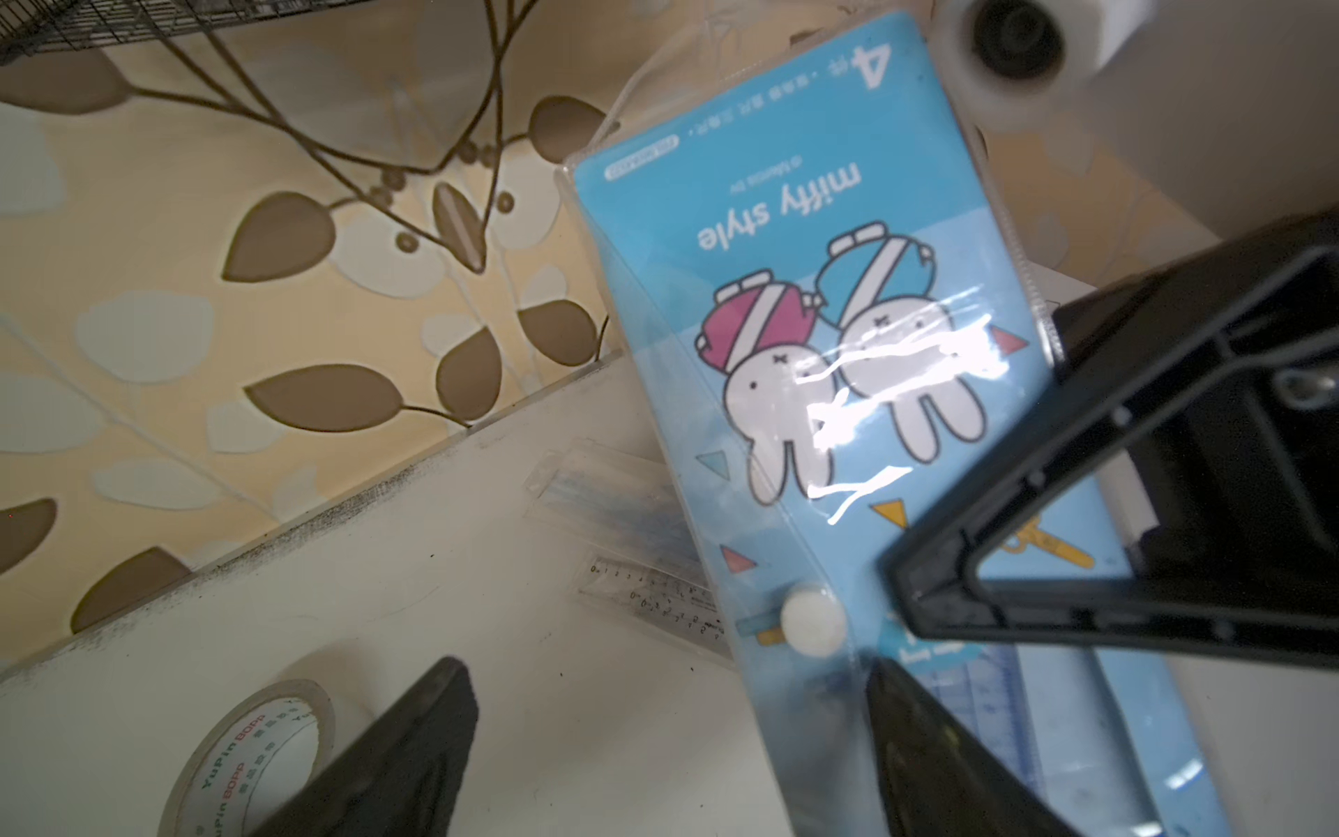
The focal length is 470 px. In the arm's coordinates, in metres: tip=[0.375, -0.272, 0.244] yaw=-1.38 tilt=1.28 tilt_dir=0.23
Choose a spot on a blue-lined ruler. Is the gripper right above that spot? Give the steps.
Blue-lined ruler: at (992, 695)
Where the gripper would land: below the image
Gap right in the image ≈ 0.066 m
Gap up in the image ≈ -0.002 m
Image right, in the arm's axes = (cos(yaw), sin(yaw)) = (cos(-1.38), sin(-1.38)) = (0.190, -0.982)
Image up, in the arm's axes = (-sin(yaw), cos(yaw)) = (0.982, 0.190)
Move = gap right * image right + gap up * image up = 0.066 * (0.190, -0.982) + (-0.002) * (0.982, 0.190) = (0.011, -0.065) m
Goal = tip + move = (0.375, -0.272) + (0.011, -0.065) = (0.386, -0.337) m
Length of the move = sqrt(0.011^2 + (-0.065)^2) = 0.066 m
Lined up (within 0.02 m)? 0.066 >= 0.02, so no
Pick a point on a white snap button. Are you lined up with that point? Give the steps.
White snap button: at (810, 622)
Where the gripper would land: below the image
Gap right in the image ≈ 0.030 m
Gap up in the image ≈ 0.008 m
Image right, in the arm's axes = (cos(yaw), sin(yaw)) = (cos(-1.38), sin(-1.38)) = (0.190, -0.982)
Image up, in the arm's axes = (-sin(yaw), cos(yaw)) = (0.982, 0.190)
Move = gap right * image right + gap up * image up = 0.030 * (0.190, -0.982) + 0.008 * (0.982, 0.190) = (0.014, -0.028) m
Goal = tip + move = (0.375, -0.272) + (0.014, -0.028) = (0.389, -0.300) m
Length of the move = sqrt(0.014^2 + (-0.028)^2) = 0.031 m
Lined up (within 0.02 m)? 0.031 >= 0.02, so no
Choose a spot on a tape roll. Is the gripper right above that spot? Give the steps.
Tape roll: at (252, 755)
Where the gripper would land: below the image
Gap right in the image ≈ -0.299 m
Gap up in the image ≈ 0.043 m
Image right, in the arm's axes = (cos(yaw), sin(yaw)) = (cos(-1.38), sin(-1.38)) = (0.190, -0.982)
Image up, in the arm's axes = (-sin(yaw), cos(yaw)) = (0.982, 0.190)
Move = gap right * image right + gap up * image up = -0.299 * (0.190, -0.982) + 0.043 * (0.982, 0.190) = (-0.015, 0.302) m
Goal = tip + move = (0.375, -0.272) + (-0.015, 0.302) = (0.360, 0.030) m
Length of the move = sqrt((-0.015)^2 + 0.302^2) = 0.302 m
Lined up (within 0.02 m)? 0.302 >= 0.02, so no
